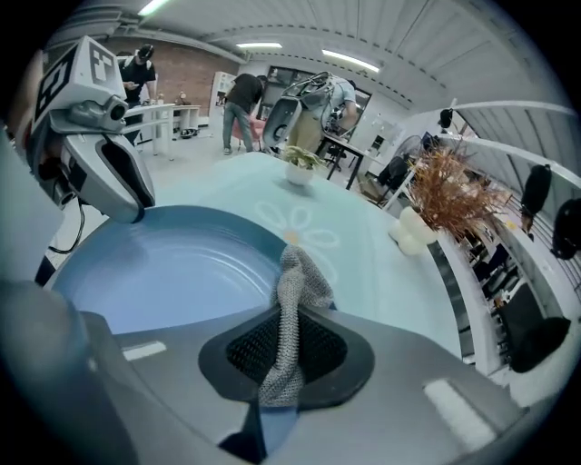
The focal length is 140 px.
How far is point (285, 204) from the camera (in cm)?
23.0
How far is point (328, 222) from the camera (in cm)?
23.2
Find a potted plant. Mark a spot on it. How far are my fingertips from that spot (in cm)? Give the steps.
Where the fingertips would meet: at (281, 298), depth ≈ 10.7 cm
Potted plant: at (303, 162), depth ≈ 24.9 cm
Ahead = object depth - fingertip depth = 24.9 - 10.7 = 14.2 cm
Right of the fingertips ≈ 3.5 cm
Down from the fingertips ≈ -19.5 cm
Distance = sqrt(ahead^2 + right^2 + down^2) = sqrt(14.2^2 + 3.5^2 + (-19.5)^2) = 24.4 cm
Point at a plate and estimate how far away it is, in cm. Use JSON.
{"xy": [184, 265], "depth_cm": 10.9}
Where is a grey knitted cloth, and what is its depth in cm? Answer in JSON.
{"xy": [303, 284], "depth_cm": 11.1}
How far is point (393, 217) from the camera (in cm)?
37.0
